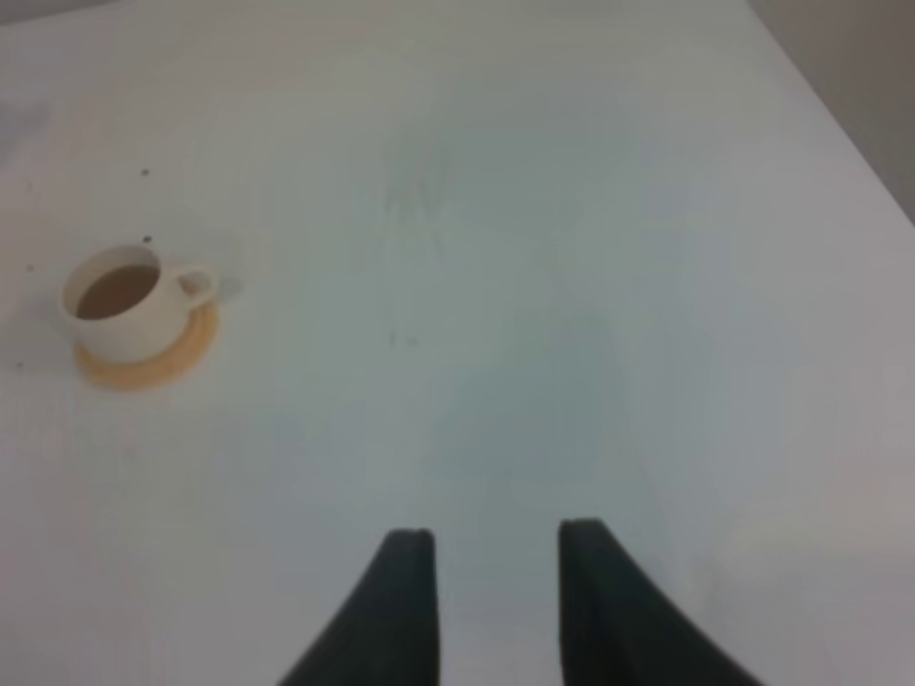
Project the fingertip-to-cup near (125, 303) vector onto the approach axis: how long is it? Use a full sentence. Projected onto the approach axis, the distance from the fingertips to the cup near (125, 303) comes to 35.0 cm.
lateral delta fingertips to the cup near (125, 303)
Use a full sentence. The lateral offset of the cup near (125, 303) from the gripper fingertips is 17.2 cm to the left.
